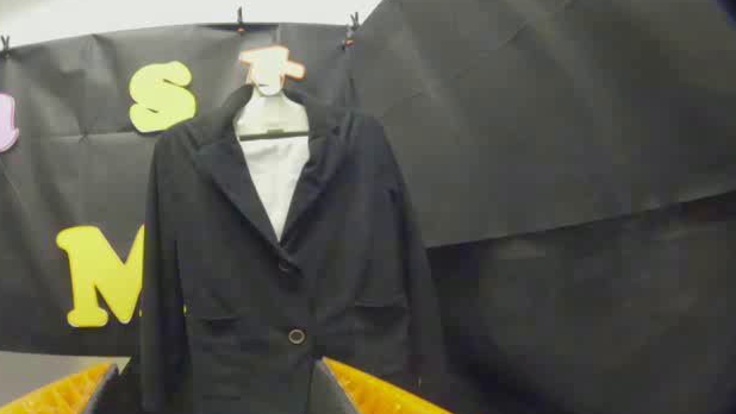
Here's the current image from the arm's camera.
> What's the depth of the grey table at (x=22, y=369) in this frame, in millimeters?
The depth is 379 mm.
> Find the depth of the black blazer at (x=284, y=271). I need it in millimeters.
531 mm or so.
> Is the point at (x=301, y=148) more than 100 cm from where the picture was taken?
No
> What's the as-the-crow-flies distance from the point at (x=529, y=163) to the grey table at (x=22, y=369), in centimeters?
Close to 95.3 cm.
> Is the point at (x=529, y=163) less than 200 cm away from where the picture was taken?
Yes
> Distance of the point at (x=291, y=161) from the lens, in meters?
It's roughly 0.601 m from the lens.
